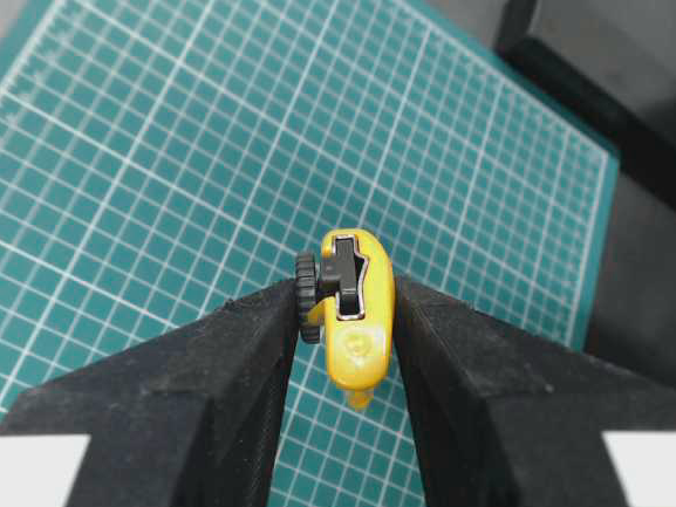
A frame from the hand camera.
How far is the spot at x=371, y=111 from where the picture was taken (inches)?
12.9 inches.
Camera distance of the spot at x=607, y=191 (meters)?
0.401 meters.
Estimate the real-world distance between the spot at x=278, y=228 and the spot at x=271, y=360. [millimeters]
199 millimeters.
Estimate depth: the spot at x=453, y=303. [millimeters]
131 millimeters.
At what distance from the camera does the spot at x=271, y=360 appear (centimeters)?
9.7 centimeters.
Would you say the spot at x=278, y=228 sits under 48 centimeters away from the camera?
Yes.
